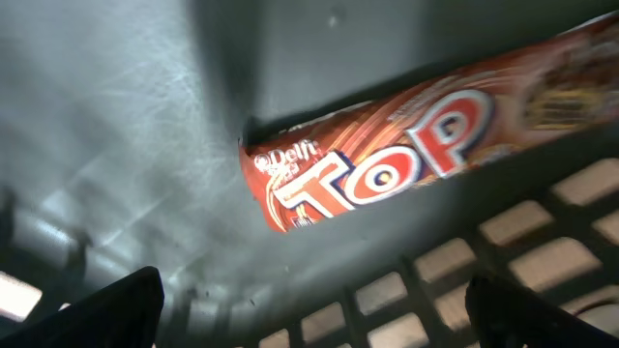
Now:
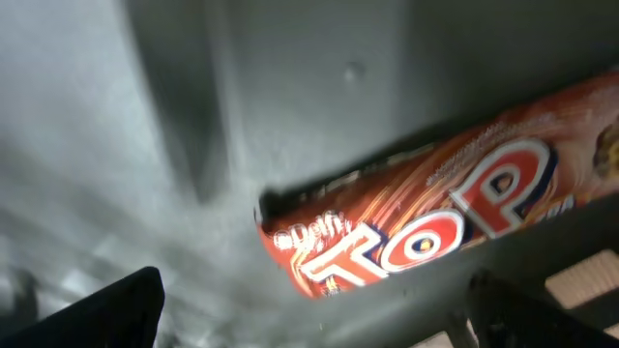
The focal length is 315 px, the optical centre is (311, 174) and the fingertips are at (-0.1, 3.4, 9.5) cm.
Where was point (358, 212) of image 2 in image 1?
[330, 141]
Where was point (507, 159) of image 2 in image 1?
[455, 105]
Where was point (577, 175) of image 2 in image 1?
[511, 126]
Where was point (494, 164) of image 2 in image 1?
[445, 109]
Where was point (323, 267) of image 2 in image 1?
[295, 193]
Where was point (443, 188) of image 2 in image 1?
[402, 125]
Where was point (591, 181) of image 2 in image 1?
[522, 132]
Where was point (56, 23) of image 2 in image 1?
out of view
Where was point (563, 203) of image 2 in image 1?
[499, 150]
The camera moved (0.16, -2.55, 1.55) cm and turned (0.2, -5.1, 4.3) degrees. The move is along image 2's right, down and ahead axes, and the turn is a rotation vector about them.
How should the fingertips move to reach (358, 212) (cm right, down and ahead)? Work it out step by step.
Same point in image 1: (330, 141)
Lens distortion: small
With the camera's turn undone = (330, 141) rotated by (-0.2, 5.1, -4.3) degrees = (356, 139)
Disparity in y = 139 - 212 = -73 px
Pixels from centre = 139 - 174 = -35 px
Depth = (focal length × move down - pixels from centre × move ahead) / disparity = (315 × (-2.55) - (-35) × 1.55) / (-73) = (-803.25 - (-54.25)) / (-73) = -749 / (-73) = 10.3 cm
Right of the camera = (x - centre x) × depth / focal length = (358 - 311) × 10.3 / 315 = 1.5 cm
Down from the camera = (y - centre y) × depth / focal length = (212 - 174) × 10.3 / 315 = 1.2 cm
Offset = (right, down, depth) - fingertips = (1.5, 1.2, 10.3) - (-0.1, 3.4, 9.5) = (1.6, -2.2, 0.8) cm
Between the fingers? no
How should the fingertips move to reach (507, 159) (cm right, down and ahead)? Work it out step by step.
Same point in image 1: (455, 105)
Lens distortion: small
With the camera's turn undone = (455, 105) rotated by (-0.2, 5.1, -4.3) degrees = (484, 91)
Disparity in y = 91 - 159 = -68 px
Pixels from centre = 91 - 174 = -83 px
Depth = (focal length × move down - pixels from centre × move ahead) / disparity = (315 × (-2.55) - (-83) × 1.55) / (-68) = (-803.25 - (-128.65)) / (-68) = -674.6 / (-68) = 9.9 cm
Right of the camera = (x - centre x) × depth / focal length = (507 - 311) × 9.9 / 315 = 6.2 cm
Down from the camera = (y - centre y) × depth / focal length = (159 - 174) × 9.9 / 315 = -0.5 cm
Offset = (right, down, depth) - fingertips = (6.2, -0.5, 9.9) - (-0.1, 3.4, 9.5) = (6.3, -3.9, 0.4) cm
Between the fingers? no
